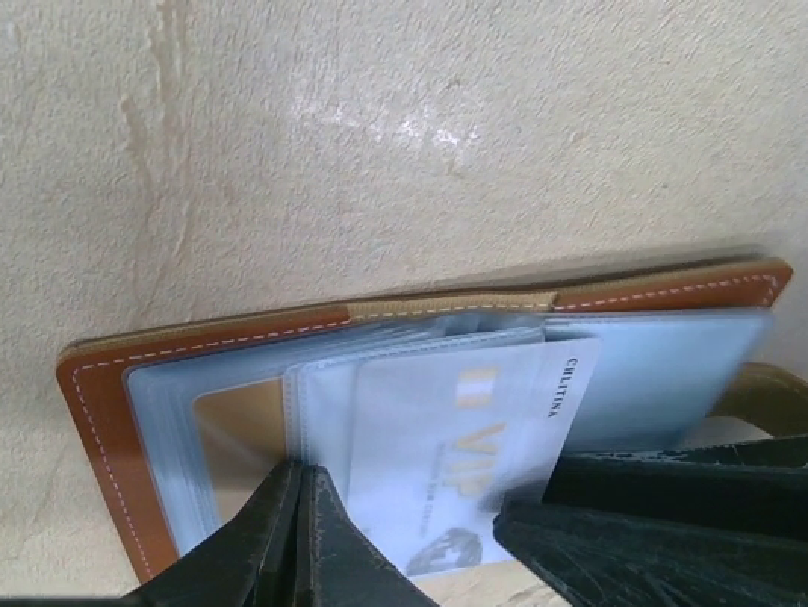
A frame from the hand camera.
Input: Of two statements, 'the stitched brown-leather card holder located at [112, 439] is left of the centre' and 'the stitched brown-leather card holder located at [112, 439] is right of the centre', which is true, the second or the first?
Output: the first
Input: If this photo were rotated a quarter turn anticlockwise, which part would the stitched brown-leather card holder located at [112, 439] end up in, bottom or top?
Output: bottom
